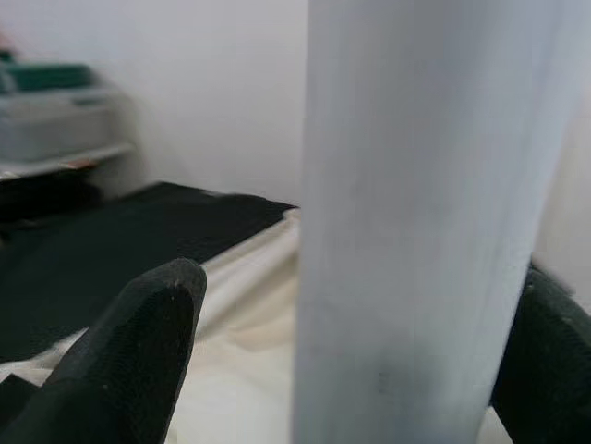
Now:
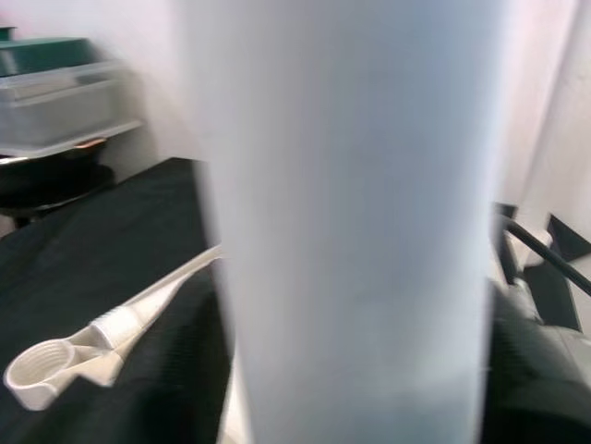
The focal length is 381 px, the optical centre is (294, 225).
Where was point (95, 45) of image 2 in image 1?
[93, 71]
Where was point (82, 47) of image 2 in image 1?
[81, 72]
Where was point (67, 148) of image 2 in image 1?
[57, 167]
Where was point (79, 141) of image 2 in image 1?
[69, 162]
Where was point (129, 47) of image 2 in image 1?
[127, 75]
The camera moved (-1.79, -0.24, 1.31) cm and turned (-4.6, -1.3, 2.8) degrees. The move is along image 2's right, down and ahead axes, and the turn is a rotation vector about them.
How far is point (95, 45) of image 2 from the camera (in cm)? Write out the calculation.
In image 1: (93, 71)
Lens distortion: small
With the camera's turn undone = (93, 71) rotated by (4.6, 1.3, -2.8) degrees = (89, 47)
Shift in x = 89 − 95 = -6 px, too small to triangulate
Depth ≈ 85.3 cm
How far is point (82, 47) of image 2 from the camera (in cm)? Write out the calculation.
In image 1: (81, 72)
Lens distortion: small
With the camera's turn undone = (81, 72) rotated by (4.6, 1.3, -2.8) degrees = (77, 48)
Shift in x = 77 − 82 = -5 px, too small to triangulate
Depth ≈ 81.7 cm
